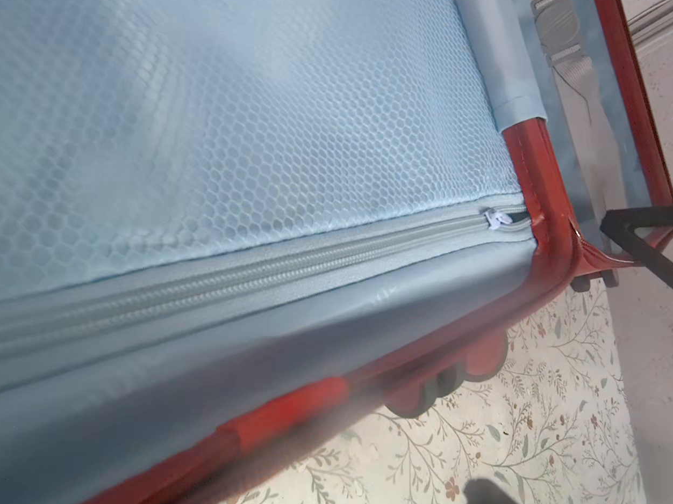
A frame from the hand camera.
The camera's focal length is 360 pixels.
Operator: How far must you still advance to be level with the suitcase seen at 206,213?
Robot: 33 millimetres or so.
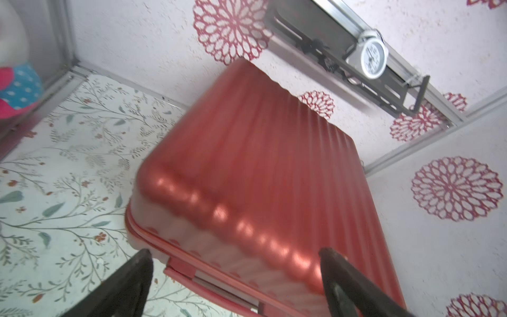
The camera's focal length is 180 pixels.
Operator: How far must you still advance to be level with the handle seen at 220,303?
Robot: 101 millimetres or so.
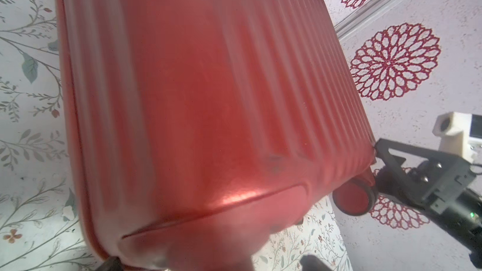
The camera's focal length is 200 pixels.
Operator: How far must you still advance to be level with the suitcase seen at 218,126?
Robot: 14 millimetres or so.
